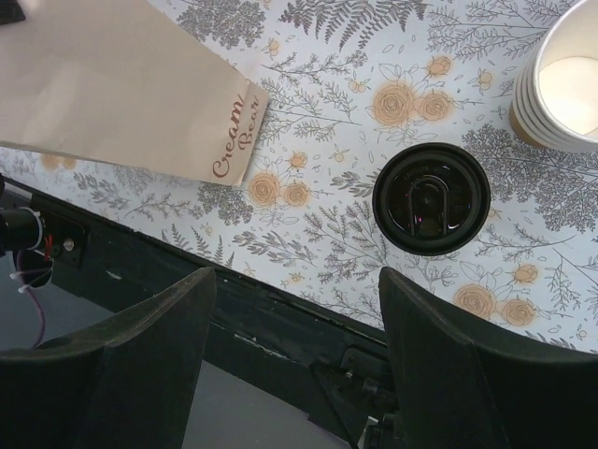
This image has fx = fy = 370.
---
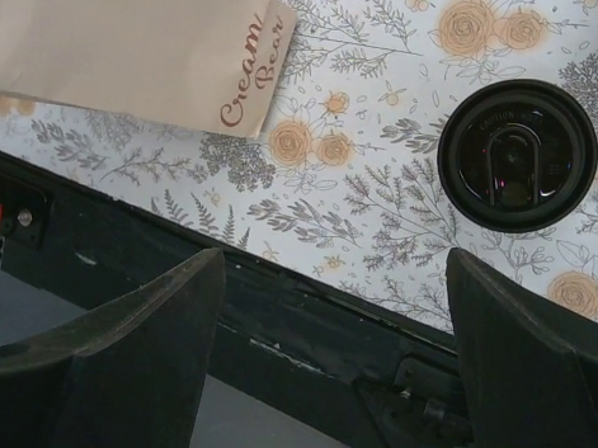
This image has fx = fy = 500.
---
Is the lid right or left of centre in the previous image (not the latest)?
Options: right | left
right
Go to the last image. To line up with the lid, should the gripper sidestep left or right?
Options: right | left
right
